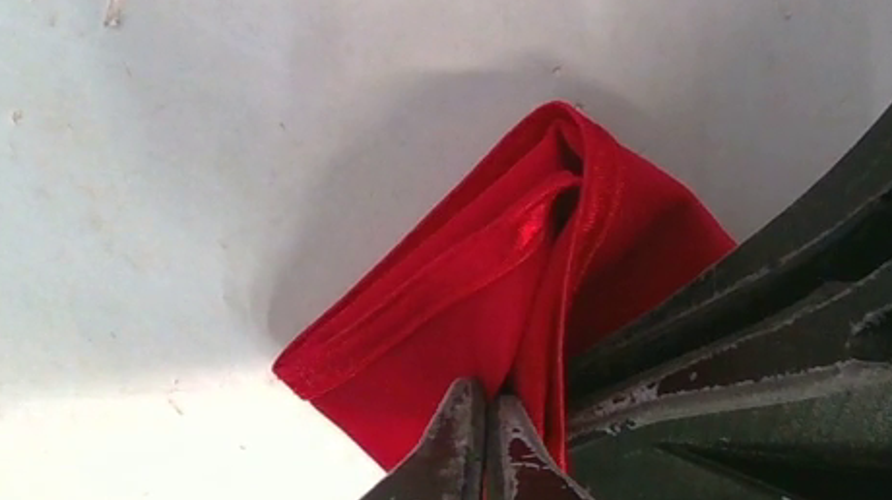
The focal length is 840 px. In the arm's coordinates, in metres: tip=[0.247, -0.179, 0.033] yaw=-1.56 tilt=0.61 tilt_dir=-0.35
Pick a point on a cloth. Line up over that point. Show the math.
Cloth: pixel (565, 237)
Going straight down, the gripper lands at: (460, 362)
Offset right in the picture ≈ 0.013 m
Offset up in the picture ≈ 0.032 m
Picture right, in the arm's axes = (cos(yaw), sin(yaw)) = (cos(-1.56), sin(-1.56)) = (0.011, -1.000)
Picture up, in the arm's axes = (-sin(yaw), cos(yaw)) = (1.000, 0.011)
Move = offset right × picture right + offset up × picture up = 0.013 × (0.011, -1.000) + 0.032 × (1.000, 0.011) = (0.032, -0.013) m
New position = tip + move = (0.247, -0.179) + (0.032, -0.013) = (0.279, -0.192) m
Distance to move = √(0.032² + (-0.013)²) = 0.035 m
Lined up before moving (within 0.02 m)? 0.035 ≥ 0.02, so no
